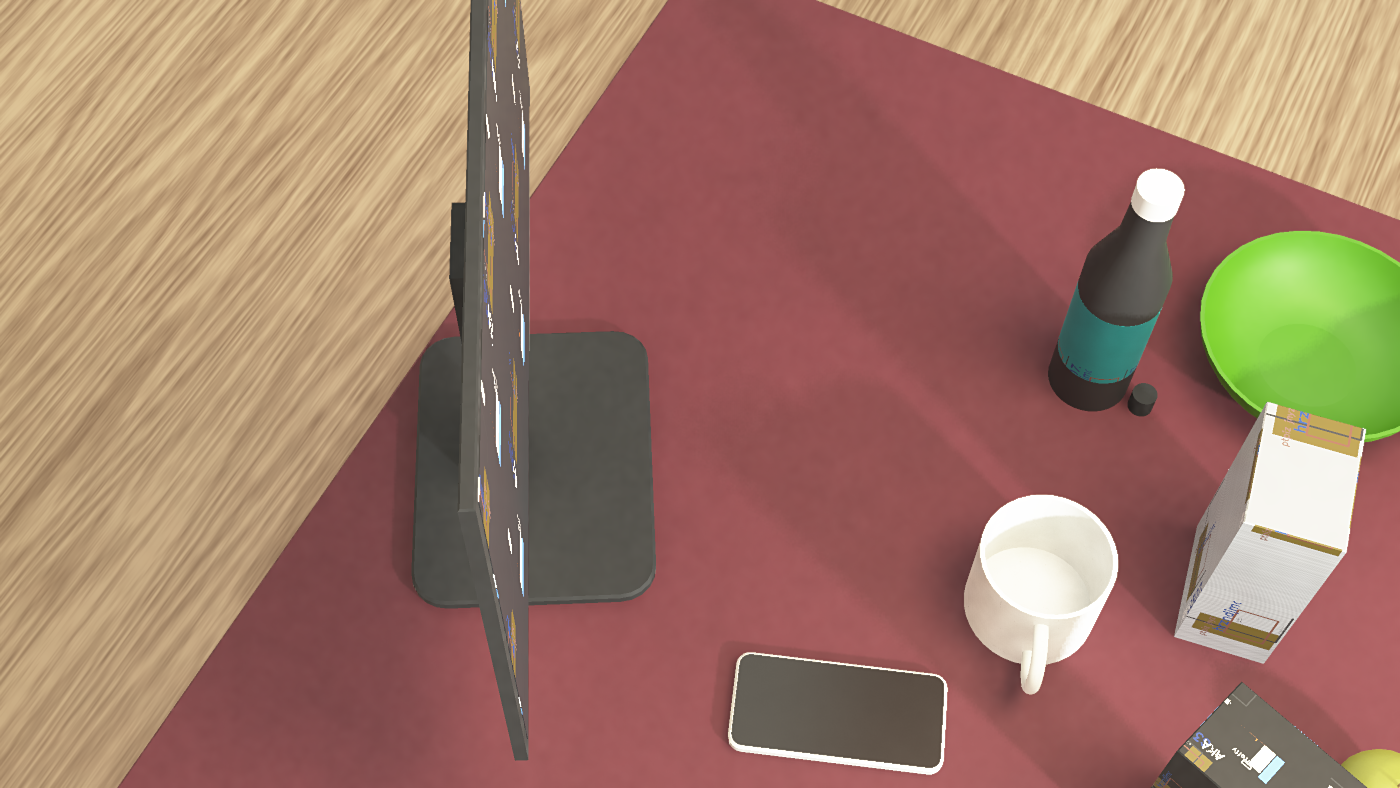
what's the gap in depth from the phone at [838, 713] to the spot at pixel [1385, 71]
Measure in meters. Just the number.
1.3

what's the gap in depth from the mug at [1039, 576] to the spot at pixel [283, 214]
Measure in meters. Just the number.
1.1

what's the gap in depth from the cap at [1142, 399] to the spot at pixel [457, 153]
Measure in meters. Just the number.
1.1

please estimate depth for the bowl at [1308, 328]
Measure in meters. Just the number.
1.3

What's the range from the camera to the spot at pixel [1225, 356]? Measure in meters. Just the number.
1.3

I want to know how far the spot at pixel [283, 214] is from the bowl at [1308, 328]. Measure in meters. Just the number.
1.4

how much deeper in the frame is the spot at pixel [451, 149] than the spot at pixel [1346, 455]
Measure in meters. Just the number.
1.3

What is the depth value of the spot at pixel [1362, 459]? Measure in meters. Just the number.
1.3

